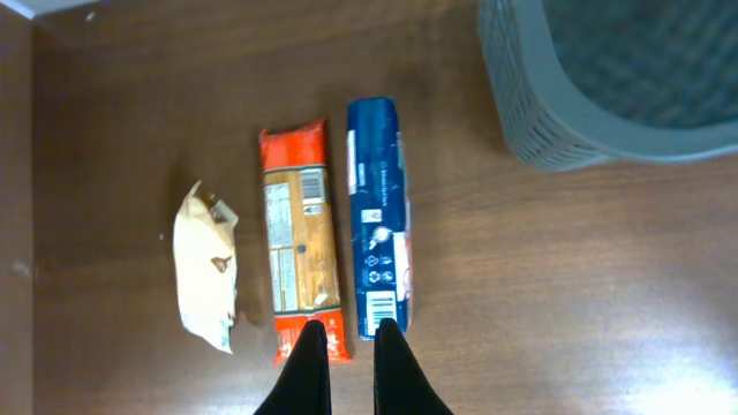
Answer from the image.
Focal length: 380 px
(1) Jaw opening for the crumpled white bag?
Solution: ~2.9 inches
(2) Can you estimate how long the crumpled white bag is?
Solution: ~8.1 inches
